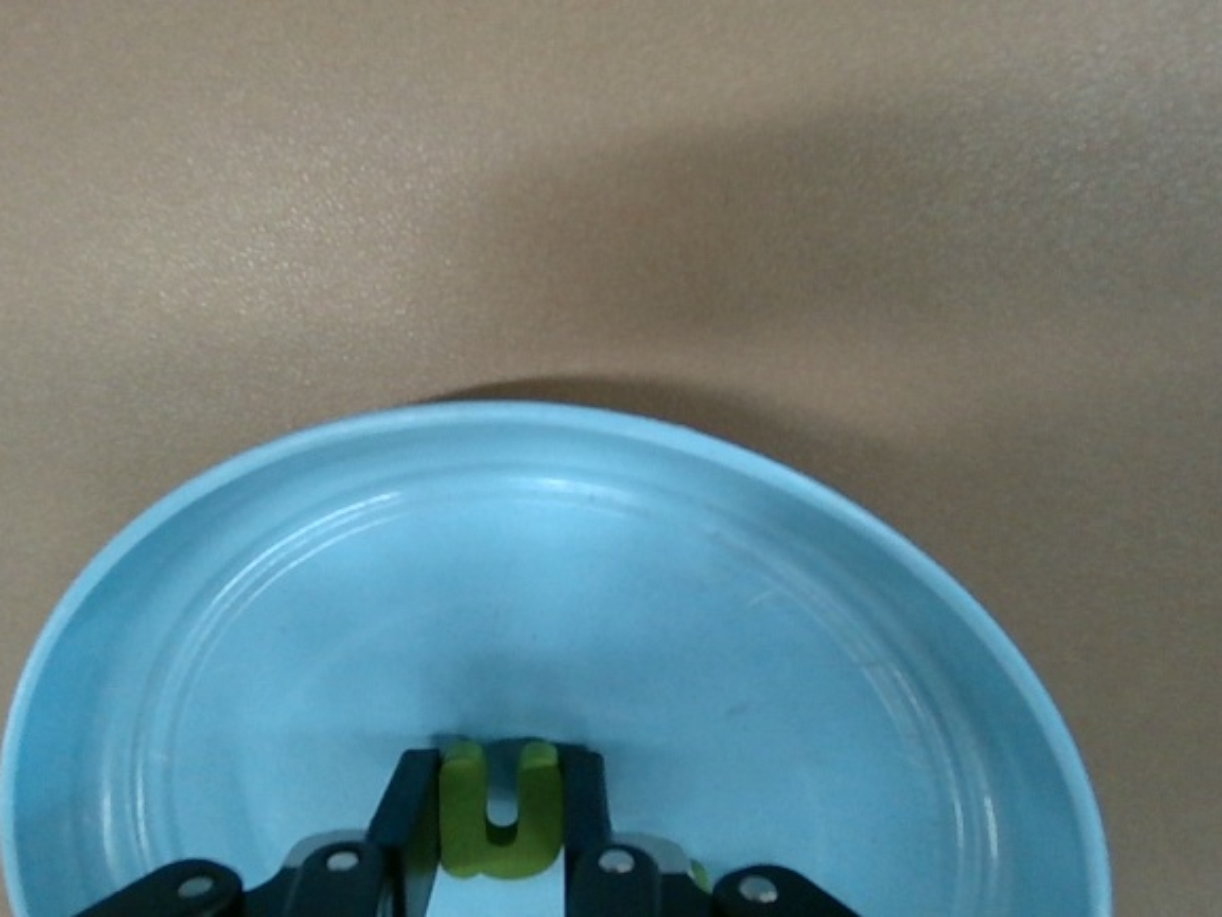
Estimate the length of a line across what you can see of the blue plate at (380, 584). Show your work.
Real span ~ 16.8 cm
Edges: (35, 648), (1069, 735)
Apparent span = sqrt((1069 - 35)**2 + (735 - 648)**2) = 1038 px
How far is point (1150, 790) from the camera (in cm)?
15.7
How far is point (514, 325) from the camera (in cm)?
14.2
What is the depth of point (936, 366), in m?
0.137
